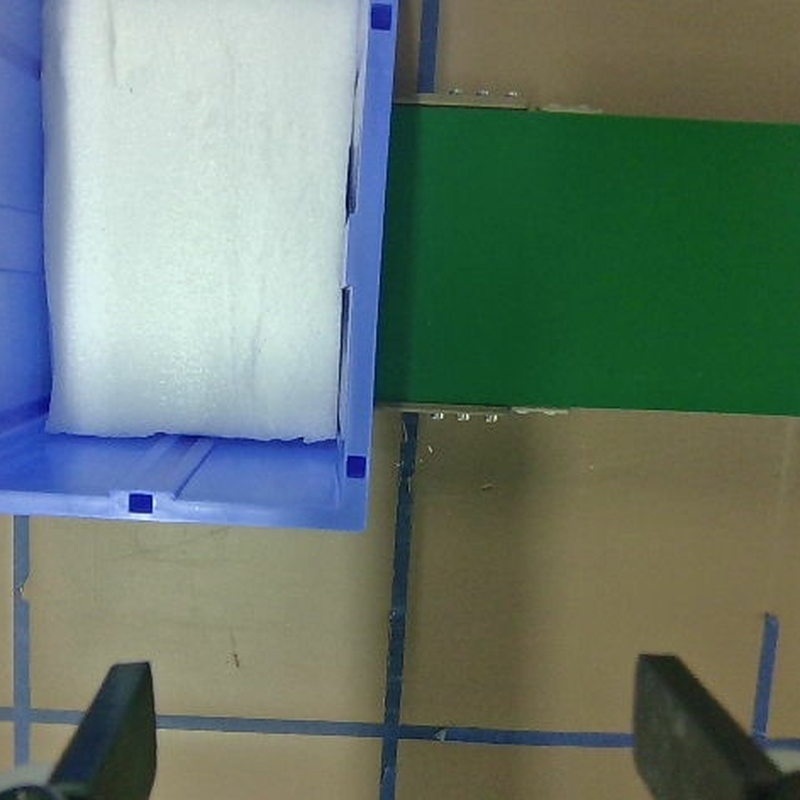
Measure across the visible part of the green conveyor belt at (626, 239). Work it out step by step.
Real size ≈ 14.5 cm
Edge pixels: (620, 407), (631, 119)
Size in the image = √((631 − 620)² + (407 − 119)²) = 288 px
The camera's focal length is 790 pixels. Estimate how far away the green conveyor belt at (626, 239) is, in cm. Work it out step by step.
Distance = focal length × real size ÷ size in the image = 790 × 14.5 ÷ 288 = 39.8 cm
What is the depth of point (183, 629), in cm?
50.3
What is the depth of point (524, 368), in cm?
40.7
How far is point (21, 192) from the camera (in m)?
0.414
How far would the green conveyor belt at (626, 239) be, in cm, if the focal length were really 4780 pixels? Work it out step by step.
Distance = focal length × real size ÷ size in the image = 4780 × 14.5 ÷ 288 = 240.7 cm
